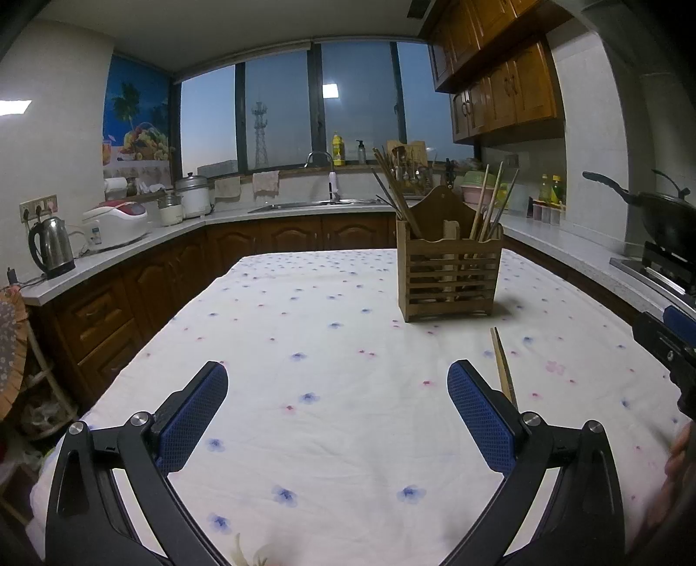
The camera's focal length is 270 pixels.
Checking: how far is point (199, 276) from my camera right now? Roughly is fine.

141 centimetres

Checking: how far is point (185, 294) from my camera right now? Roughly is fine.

126 centimetres

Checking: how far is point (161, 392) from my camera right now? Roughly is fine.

23 centimetres

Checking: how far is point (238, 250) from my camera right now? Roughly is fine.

150 centimetres

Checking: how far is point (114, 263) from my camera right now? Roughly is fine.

75 centimetres

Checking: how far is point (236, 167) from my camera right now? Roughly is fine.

198 centimetres

